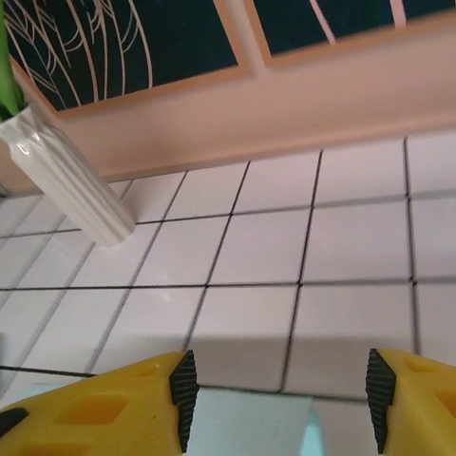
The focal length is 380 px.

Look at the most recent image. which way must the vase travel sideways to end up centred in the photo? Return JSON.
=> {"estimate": "right"}
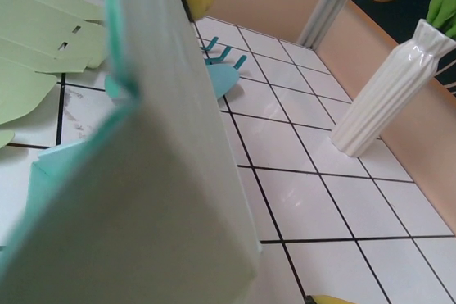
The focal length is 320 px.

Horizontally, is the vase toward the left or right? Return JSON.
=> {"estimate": "right"}
